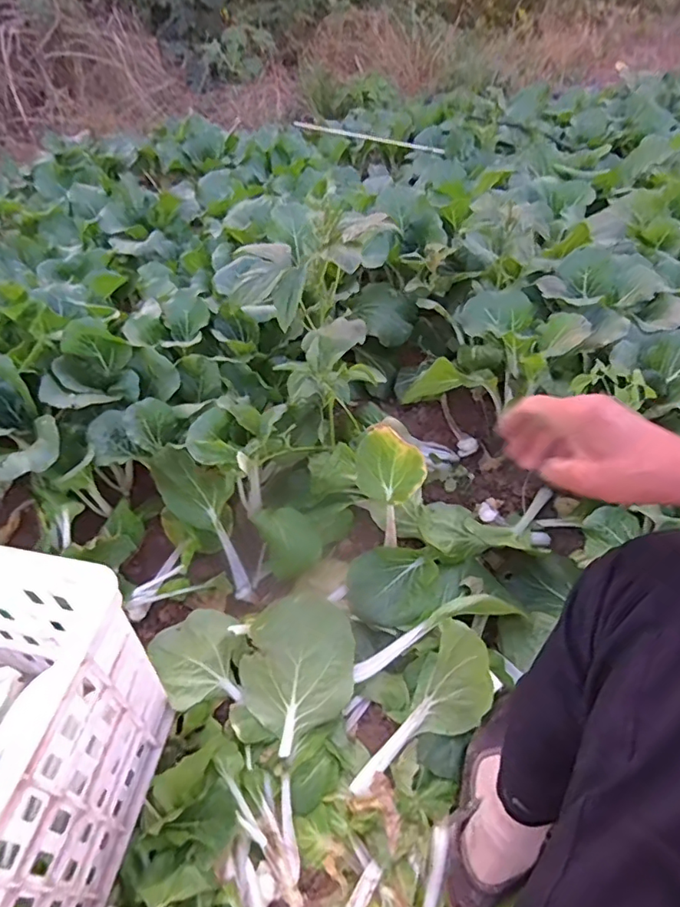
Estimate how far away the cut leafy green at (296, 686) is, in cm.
66.6
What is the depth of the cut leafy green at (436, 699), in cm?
63.9
